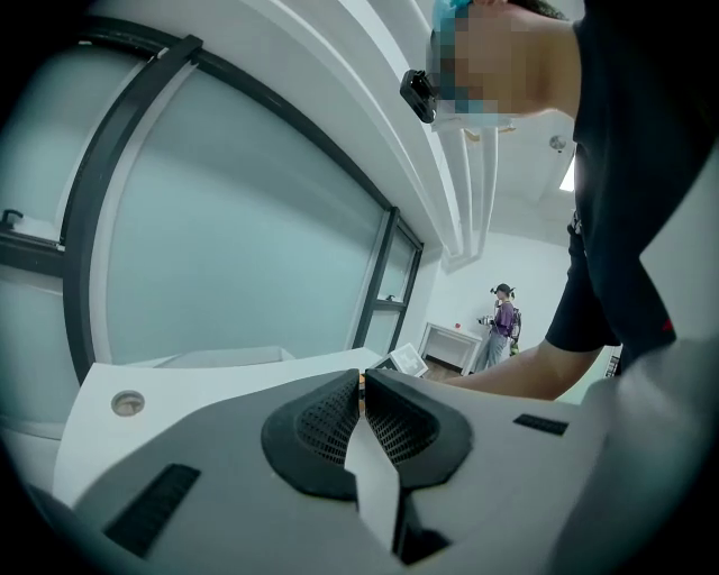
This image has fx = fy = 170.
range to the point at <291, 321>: 98.7 centimeters.
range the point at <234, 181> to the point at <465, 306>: 325.0 centimeters.
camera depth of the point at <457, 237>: 220.0 centimeters.
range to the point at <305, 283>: 100.9 centimeters.
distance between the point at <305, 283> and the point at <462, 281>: 276.8 centimeters.
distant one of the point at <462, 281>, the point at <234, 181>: The point at <462, 281>.
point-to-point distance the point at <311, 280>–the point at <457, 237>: 216.4 centimeters.
